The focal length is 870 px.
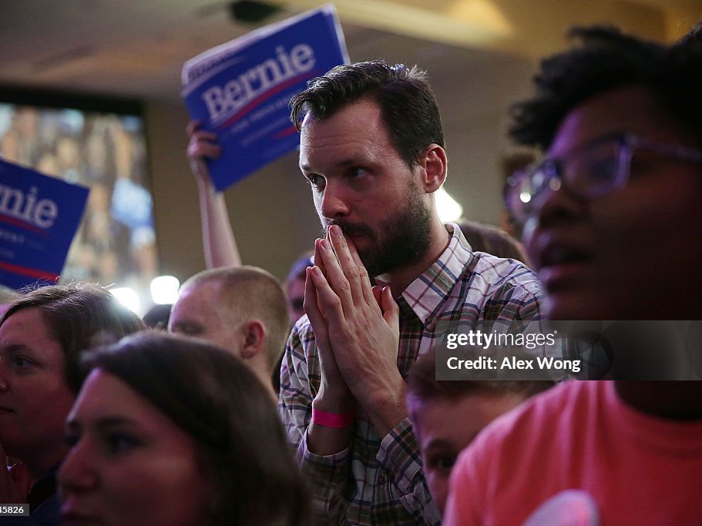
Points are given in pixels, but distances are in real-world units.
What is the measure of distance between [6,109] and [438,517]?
5955mm

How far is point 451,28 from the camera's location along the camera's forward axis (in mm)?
5959

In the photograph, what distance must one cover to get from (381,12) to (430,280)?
173 inches

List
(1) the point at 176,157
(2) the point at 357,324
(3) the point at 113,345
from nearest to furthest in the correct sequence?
(3) the point at 113,345 < (2) the point at 357,324 < (1) the point at 176,157

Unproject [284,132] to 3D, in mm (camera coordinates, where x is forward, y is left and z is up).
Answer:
(2422, 184, 364)

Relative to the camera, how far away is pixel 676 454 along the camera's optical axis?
0.76 m

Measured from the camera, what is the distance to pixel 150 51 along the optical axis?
6.17 m

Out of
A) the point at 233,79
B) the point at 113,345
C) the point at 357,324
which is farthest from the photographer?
the point at 233,79

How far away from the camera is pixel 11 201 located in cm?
260

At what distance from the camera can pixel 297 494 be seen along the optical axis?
43.0 inches

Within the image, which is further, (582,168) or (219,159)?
(219,159)

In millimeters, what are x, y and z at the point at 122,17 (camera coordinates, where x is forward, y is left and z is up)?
(5477, 1432, 1543)

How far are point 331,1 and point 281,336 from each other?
3538mm

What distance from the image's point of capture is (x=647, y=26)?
6349 millimetres

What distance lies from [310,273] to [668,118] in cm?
77

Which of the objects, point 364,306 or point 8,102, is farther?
point 8,102

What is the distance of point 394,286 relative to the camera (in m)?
1.57

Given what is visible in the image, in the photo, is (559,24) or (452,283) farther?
(559,24)

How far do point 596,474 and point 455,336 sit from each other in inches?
20.0

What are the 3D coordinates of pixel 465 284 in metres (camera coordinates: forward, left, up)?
(1.51, -0.20, -0.04)

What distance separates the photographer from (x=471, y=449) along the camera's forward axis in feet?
2.91

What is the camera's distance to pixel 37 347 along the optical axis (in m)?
1.63

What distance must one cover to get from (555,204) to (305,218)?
714cm
